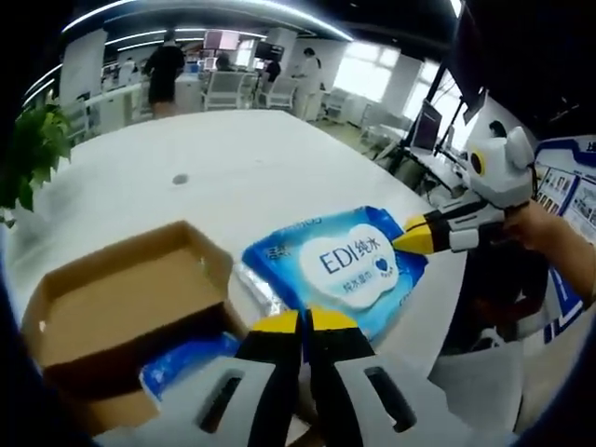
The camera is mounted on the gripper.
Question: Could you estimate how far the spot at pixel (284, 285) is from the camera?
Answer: That's 12.8 centimeters.

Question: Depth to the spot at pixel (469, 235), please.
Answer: Looks like 14.0 centimeters.

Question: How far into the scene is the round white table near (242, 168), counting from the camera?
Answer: The round white table near (242, 168) sits about 46.1 centimeters away.

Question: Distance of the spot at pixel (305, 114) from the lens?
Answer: 345.7 centimeters or so.

